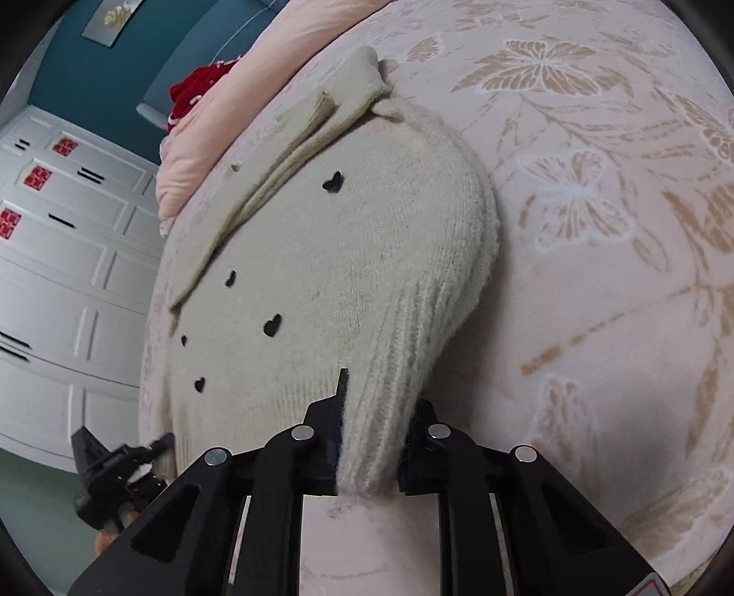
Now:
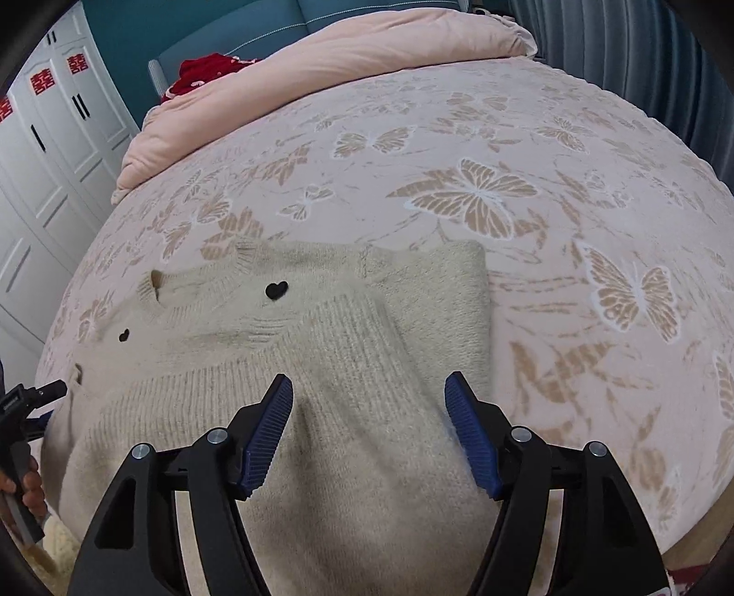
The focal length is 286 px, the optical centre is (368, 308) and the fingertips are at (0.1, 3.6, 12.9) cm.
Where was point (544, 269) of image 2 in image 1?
[648, 116]
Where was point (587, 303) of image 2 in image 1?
[701, 144]
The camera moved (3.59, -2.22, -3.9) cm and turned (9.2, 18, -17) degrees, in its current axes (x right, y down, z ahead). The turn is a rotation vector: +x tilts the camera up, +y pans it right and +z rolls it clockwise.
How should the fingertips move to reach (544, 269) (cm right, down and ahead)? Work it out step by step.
In image 1: (648, 116)
Lens distortion: too large to triangulate
Depth: about 18.2 cm
Right of the camera: about 13.1 cm
Down from the camera: about -2.9 cm
Offset = (right, down, depth) - fingertips = (13.1, -2.9, 18.2) - (0.1, 3.6, 12.9) = (13.0, -6.5, 5.3) cm
Between the fingers? no
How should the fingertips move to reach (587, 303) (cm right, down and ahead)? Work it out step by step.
In image 1: (701, 144)
Lens distortion: too large to triangulate
Depth: about 15.8 cm
Right of the camera: about 15.5 cm
Down from the camera: about -0.3 cm
Offset = (right, down, depth) - fingertips = (15.5, -0.3, 15.8) - (0.1, 3.6, 12.9) = (15.4, -3.9, 2.9) cm
Between the fingers? no
